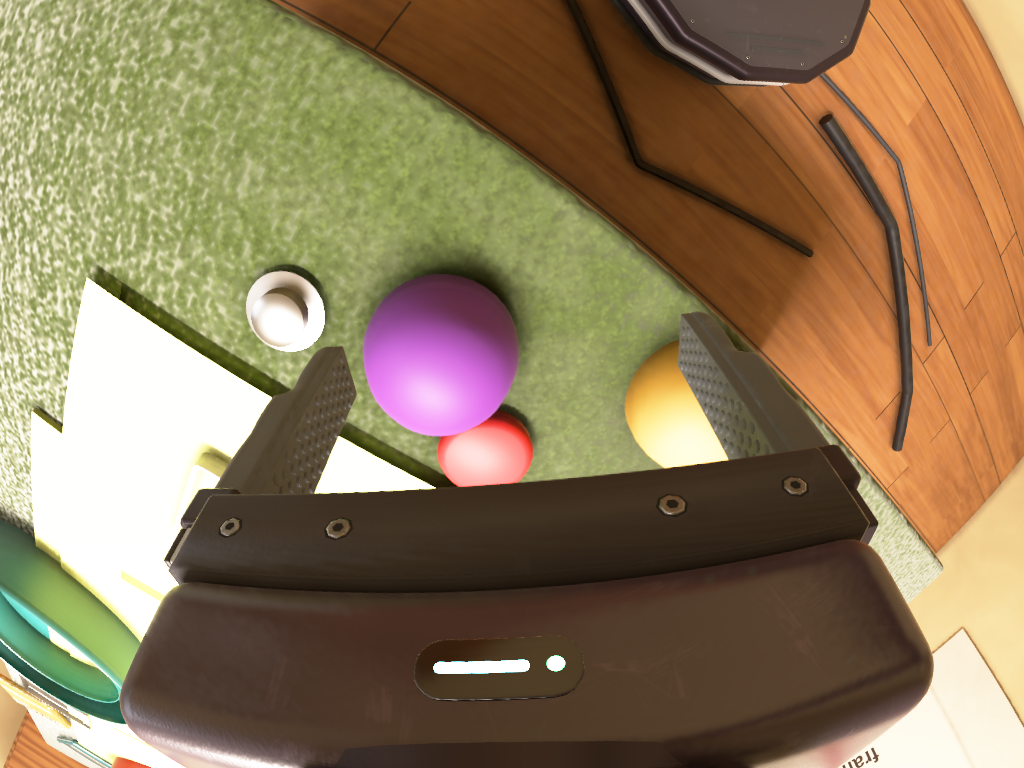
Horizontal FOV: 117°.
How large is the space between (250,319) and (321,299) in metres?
0.054

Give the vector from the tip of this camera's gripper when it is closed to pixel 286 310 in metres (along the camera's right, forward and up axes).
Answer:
(-0.137, 0.119, 0.035)

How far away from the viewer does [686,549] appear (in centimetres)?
6.2

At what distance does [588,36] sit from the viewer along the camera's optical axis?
2.752ft

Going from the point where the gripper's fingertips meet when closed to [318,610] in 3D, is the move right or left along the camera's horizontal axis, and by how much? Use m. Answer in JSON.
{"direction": "left", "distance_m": 0.026}

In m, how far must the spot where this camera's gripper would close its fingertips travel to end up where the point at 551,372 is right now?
0.180

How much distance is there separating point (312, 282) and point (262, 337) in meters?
0.048

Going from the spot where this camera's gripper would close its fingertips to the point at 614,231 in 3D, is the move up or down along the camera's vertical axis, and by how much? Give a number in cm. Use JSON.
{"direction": "up", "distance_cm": 8.5}

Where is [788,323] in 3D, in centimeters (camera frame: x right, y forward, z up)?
(74.0, 120.2, 16.2)

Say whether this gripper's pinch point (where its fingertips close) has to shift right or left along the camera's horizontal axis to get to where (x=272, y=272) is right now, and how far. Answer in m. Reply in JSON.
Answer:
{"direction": "left", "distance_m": 0.151}

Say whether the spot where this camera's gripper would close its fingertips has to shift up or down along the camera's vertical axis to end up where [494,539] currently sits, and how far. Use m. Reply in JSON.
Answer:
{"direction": "down", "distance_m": 0.031}

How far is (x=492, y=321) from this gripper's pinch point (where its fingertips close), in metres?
0.126

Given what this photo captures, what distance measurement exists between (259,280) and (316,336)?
5.3 centimetres

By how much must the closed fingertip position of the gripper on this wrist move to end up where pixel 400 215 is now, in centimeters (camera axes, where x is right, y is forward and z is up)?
(-6.7, 12.0, 9.1)

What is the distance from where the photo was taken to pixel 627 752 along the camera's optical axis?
0.039 meters

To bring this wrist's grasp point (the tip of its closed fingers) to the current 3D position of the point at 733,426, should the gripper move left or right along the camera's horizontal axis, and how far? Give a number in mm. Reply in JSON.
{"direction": "right", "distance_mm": 56}

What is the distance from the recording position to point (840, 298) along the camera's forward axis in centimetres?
117.3

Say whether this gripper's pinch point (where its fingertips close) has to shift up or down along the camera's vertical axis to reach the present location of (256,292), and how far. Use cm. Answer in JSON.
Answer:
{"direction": "up", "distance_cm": 4.9}

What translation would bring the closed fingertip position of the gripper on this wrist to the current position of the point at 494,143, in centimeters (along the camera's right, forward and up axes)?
(-1.0, 10.5, 12.9)

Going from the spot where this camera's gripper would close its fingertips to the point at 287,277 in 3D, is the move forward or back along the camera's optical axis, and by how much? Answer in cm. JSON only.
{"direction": "forward", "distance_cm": 12.6}
